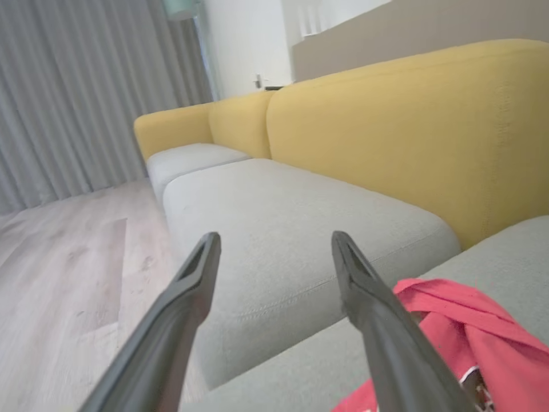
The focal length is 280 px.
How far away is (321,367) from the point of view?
0.284m

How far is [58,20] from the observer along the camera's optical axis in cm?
257.3

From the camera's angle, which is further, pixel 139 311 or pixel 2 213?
pixel 2 213

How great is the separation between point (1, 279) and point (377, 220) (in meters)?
1.856

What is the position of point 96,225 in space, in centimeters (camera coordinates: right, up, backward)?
(-125.5, -13.8, -193.5)

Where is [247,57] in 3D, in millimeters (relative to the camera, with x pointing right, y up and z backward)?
(-209, 1141, -2177)

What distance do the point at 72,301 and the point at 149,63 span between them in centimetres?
273.7

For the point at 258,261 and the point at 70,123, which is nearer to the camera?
the point at 258,261

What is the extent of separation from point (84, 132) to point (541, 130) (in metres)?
3.473

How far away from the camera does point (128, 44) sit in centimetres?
286.9

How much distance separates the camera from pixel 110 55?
281.9 cm

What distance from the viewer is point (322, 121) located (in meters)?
1.033

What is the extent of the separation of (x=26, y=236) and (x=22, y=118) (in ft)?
4.542

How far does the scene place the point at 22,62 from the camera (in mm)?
2525

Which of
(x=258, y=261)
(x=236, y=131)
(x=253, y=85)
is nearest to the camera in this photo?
(x=258, y=261)

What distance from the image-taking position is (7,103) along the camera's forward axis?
8.333ft

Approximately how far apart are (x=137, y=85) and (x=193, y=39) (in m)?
0.804

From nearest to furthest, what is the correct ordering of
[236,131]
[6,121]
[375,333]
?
[375,333] < [236,131] < [6,121]

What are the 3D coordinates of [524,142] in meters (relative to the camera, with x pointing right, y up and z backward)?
(0.501, 0.129, -0.549)

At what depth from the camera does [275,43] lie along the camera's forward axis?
1.750 m

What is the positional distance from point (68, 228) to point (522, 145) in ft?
8.144

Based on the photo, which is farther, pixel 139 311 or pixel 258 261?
pixel 139 311

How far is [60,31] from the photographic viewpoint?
2.598 meters
